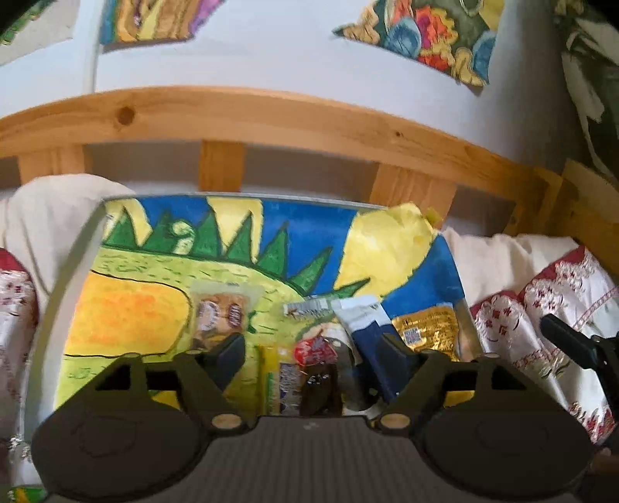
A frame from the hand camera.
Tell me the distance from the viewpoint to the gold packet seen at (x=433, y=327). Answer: 222 millimeters
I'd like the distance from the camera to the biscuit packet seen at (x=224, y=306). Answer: 190 millimeters
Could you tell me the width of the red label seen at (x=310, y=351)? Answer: 27 millimeters
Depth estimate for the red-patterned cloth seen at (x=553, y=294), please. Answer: 212 millimeters
